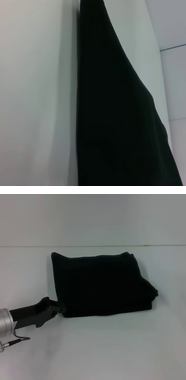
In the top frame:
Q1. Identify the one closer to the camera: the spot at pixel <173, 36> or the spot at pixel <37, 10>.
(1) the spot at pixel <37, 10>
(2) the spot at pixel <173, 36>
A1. (1) the spot at pixel <37, 10>

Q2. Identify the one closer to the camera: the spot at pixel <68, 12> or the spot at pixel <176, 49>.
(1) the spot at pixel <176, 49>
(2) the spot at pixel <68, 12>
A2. (2) the spot at pixel <68, 12>

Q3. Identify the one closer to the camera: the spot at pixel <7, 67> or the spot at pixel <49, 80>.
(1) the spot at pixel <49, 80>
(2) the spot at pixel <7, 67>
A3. (2) the spot at pixel <7, 67>

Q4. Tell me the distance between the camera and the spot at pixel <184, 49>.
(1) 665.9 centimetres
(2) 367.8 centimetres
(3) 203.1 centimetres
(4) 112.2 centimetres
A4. (4) 112.2 centimetres

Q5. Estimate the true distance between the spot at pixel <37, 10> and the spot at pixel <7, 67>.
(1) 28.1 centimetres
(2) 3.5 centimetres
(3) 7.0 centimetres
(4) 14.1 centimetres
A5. (3) 7.0 centimetres

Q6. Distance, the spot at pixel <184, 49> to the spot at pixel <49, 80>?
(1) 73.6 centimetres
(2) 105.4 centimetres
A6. (2) 105.4 centimetres

